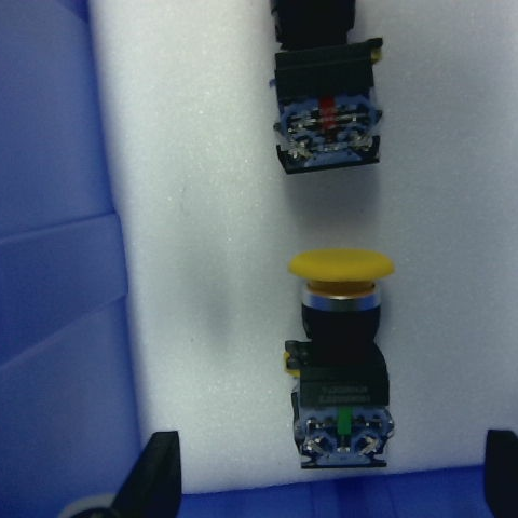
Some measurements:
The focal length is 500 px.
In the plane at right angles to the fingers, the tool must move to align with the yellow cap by 0.001 m to the left and 0.053 m up.
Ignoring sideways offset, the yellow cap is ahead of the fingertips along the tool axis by 0.029 m.
